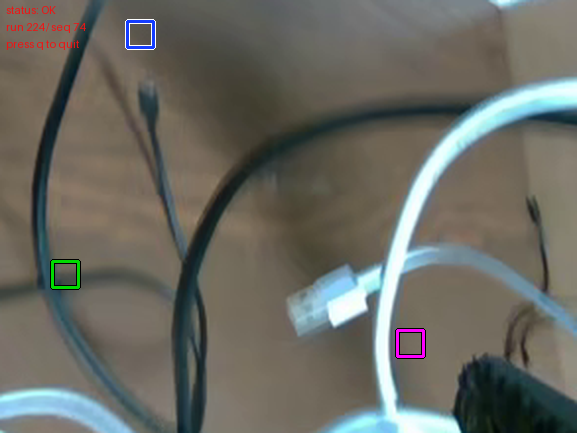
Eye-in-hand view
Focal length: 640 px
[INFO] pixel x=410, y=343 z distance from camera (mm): 611
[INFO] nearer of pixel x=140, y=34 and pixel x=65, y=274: pixel x=65, y=274
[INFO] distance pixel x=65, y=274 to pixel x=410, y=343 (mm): 363
